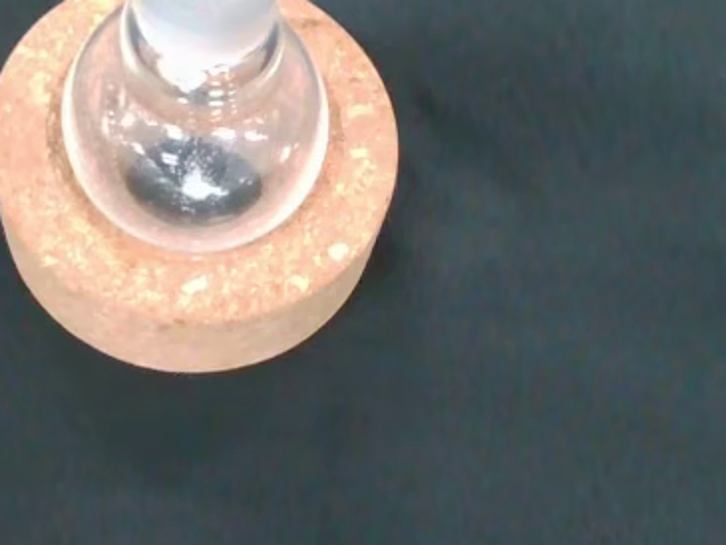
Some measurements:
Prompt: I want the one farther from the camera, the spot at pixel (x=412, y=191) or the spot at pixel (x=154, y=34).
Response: spot at pixel (x=412, y=191)

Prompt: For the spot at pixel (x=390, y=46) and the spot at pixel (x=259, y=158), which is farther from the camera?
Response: spot at pixel (x=390, y=46)

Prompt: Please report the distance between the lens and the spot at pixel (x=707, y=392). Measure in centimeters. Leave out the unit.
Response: 25.9

